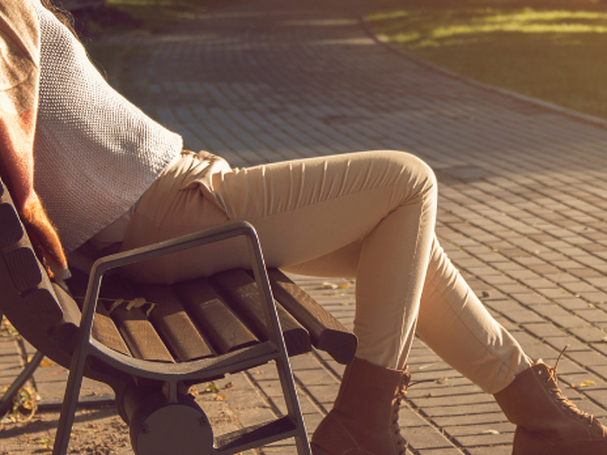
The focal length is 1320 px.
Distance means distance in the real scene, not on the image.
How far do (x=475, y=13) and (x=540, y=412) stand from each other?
905 inches

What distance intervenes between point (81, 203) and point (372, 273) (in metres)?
0.82

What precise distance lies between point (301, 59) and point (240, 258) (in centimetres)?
1533

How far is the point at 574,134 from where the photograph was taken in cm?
1152

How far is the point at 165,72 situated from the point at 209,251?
13654 mm

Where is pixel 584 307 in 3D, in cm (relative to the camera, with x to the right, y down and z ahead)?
(129, 37, 598)

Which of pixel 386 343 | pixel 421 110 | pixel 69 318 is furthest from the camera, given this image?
pixel 421 110

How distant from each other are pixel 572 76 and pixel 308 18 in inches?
465

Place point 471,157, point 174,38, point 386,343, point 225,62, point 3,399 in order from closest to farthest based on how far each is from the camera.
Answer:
point 386,343 < point 3,399 < point 471,157 < point 225,62 < point 174,38

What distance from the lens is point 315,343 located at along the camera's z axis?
330 centimetres

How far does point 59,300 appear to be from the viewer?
3112 mm

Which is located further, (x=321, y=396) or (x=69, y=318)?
(x=321, y=396)

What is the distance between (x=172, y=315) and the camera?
11.1 ft

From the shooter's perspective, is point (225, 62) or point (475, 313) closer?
point (475, 313)

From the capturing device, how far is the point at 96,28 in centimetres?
2316

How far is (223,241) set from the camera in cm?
368

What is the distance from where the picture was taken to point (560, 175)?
9457 millimetres

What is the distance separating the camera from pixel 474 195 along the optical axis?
880 centimetres

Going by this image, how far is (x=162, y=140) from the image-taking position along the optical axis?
365 centimetres

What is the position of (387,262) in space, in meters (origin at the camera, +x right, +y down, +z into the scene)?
(0.24, 0.10, 3.70)

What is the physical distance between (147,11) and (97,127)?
23922 millimetres

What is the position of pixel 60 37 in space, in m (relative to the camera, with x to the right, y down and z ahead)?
(-0.63, -0.50, 3.52)

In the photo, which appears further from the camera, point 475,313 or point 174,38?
point 174,38
